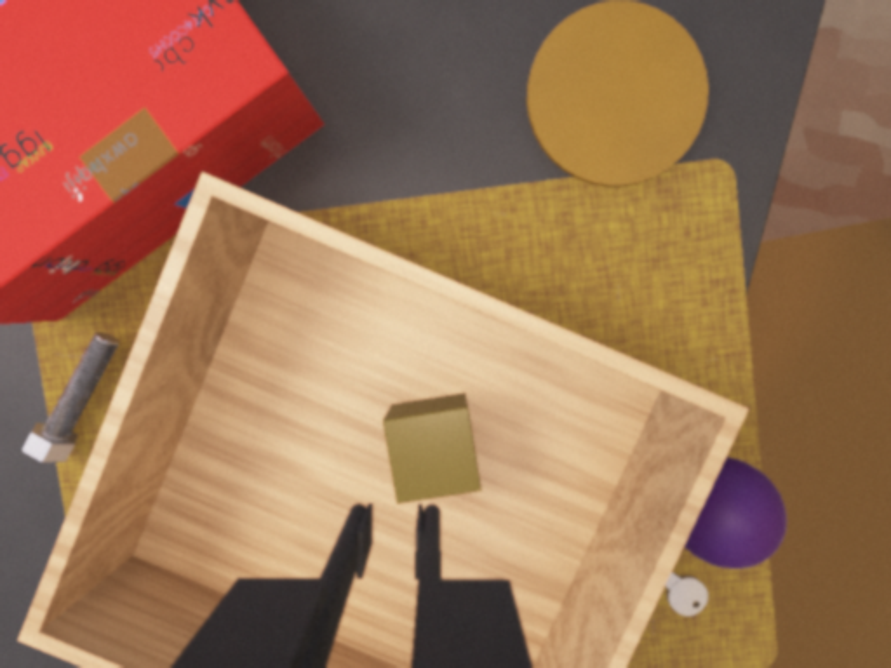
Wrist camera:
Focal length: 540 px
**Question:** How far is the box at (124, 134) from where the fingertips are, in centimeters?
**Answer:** 18.1

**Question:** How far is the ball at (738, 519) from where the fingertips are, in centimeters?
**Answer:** 17.0

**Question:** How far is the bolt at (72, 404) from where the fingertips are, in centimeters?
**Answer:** 21.5

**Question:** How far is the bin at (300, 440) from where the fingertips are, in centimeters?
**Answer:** 15.5

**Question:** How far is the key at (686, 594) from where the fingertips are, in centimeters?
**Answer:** 21.7

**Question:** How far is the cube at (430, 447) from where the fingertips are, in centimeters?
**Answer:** 10.3

